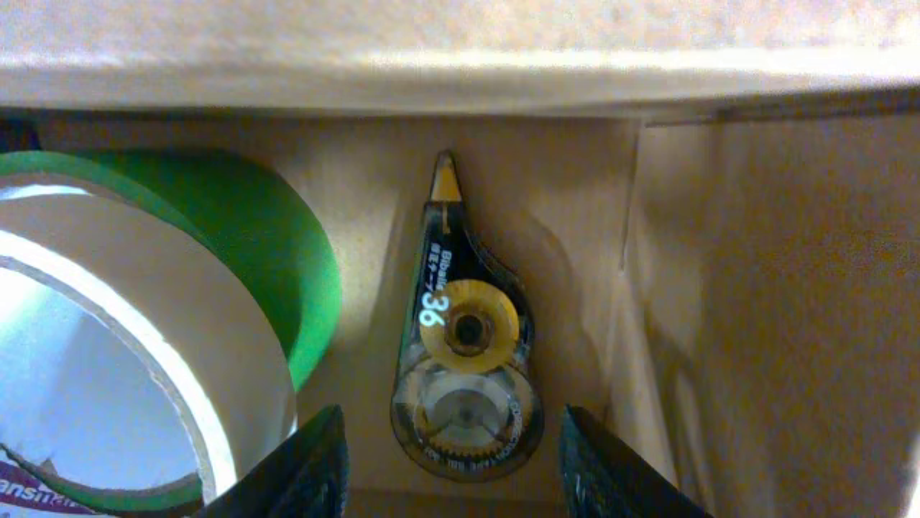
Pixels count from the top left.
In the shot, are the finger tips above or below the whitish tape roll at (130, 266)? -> Below
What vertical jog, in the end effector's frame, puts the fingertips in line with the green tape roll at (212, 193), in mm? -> up: 38
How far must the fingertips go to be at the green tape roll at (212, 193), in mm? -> 82
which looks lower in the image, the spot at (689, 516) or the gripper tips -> The spot at (689, 516)
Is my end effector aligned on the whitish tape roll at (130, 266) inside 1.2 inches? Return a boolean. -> False
